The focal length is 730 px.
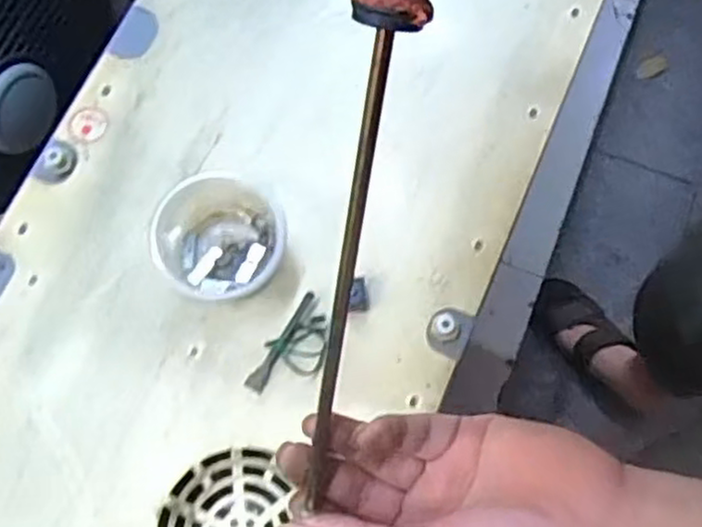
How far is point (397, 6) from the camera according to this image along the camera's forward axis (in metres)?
0.205

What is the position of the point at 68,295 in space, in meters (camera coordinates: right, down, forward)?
(-0.178, 0.021, 0.464)

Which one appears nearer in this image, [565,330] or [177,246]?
[177,246]

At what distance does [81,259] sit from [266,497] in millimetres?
191

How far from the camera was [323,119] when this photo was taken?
0.508 metres

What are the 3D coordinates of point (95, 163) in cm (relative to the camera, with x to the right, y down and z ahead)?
(-17.0, -6.6, 48.9)

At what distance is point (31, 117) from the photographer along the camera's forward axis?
2.167 ft

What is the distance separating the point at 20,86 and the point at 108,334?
31.0 centimetres

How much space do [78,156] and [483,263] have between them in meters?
0.277

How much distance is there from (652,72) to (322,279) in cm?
125.1

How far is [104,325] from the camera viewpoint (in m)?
0.459

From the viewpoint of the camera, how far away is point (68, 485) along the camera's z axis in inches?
17.24

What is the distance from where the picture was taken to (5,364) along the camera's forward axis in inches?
17.83

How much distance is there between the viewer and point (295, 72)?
51.9cm

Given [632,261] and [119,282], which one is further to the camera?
[632,261]

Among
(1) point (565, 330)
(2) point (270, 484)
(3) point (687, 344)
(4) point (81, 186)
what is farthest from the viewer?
(1) point (565, 330)

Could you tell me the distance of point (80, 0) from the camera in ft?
2.271

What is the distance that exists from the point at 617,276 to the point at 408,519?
3.648ft

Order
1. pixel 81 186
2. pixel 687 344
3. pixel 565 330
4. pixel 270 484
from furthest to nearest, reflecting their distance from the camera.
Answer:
pixel 565 330, pixel 687 344, pixel 81 186, pixel 270 484

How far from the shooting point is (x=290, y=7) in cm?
52.9

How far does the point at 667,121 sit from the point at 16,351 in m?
1.340

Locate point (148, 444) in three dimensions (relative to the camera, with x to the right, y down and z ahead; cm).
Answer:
(-12.3, 11.0, 44.4)

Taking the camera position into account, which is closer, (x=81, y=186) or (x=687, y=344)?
(x=81, y=186)
